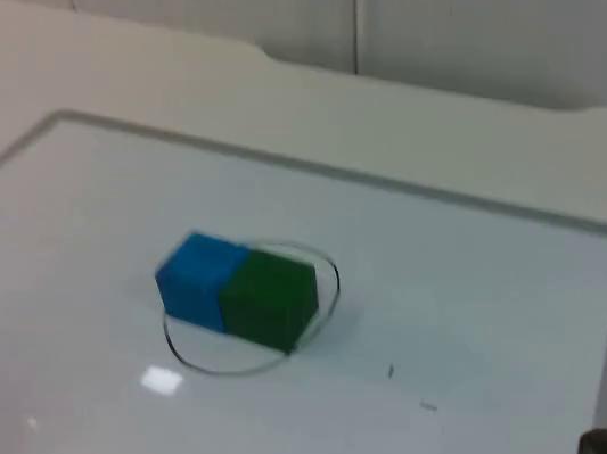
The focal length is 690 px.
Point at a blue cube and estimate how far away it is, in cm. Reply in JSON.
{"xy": [190, 279], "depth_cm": 46.2}
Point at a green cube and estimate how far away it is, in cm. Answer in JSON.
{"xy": [269, 299], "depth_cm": 45.0}
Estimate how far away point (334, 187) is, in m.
0.619
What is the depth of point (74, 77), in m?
0.770
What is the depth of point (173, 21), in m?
0.862
